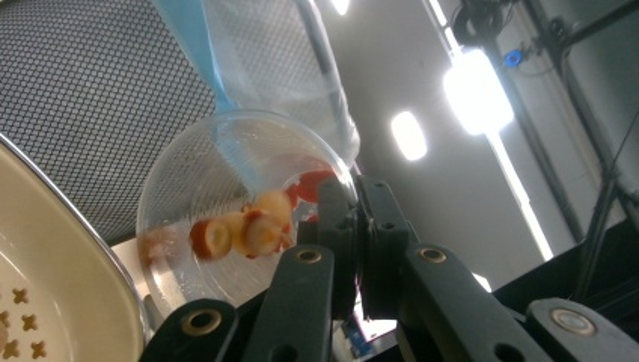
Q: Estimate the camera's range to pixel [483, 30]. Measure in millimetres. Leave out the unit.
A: 1880
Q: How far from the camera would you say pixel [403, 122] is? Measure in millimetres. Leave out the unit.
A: 2580
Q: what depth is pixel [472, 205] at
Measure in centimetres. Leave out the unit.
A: 245.1
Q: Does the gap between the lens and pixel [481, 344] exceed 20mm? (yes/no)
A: yes
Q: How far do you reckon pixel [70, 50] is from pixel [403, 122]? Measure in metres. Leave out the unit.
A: 2.556
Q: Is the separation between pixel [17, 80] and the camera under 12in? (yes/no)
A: yes
